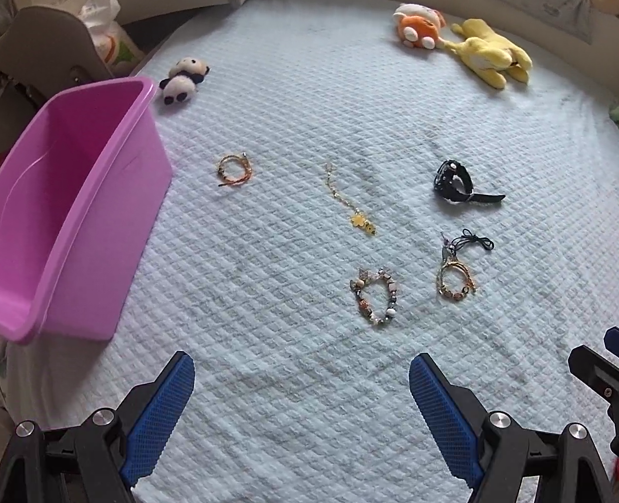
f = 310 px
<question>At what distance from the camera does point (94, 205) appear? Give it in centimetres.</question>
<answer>~27.0 centimetres</answer>
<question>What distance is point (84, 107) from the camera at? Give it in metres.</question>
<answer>~0.352 metres</answer>
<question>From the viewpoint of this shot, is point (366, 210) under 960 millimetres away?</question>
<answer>Yes</answer>
